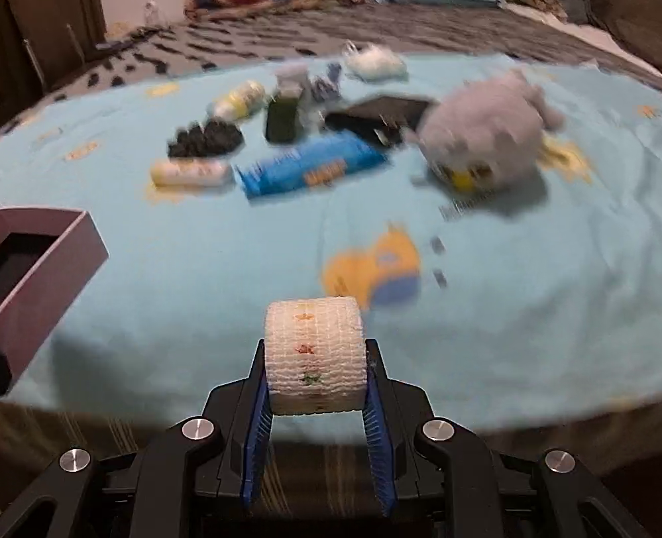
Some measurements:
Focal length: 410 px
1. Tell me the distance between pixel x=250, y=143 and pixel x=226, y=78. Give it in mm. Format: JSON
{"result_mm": 280}
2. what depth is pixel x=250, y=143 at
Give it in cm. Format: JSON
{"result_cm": 33.3}
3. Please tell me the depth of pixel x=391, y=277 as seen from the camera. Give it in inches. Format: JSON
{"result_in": 7.5}
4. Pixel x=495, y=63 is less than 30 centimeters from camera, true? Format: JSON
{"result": false}
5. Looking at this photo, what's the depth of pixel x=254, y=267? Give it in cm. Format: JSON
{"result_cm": 20.4}
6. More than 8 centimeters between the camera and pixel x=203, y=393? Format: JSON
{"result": true}
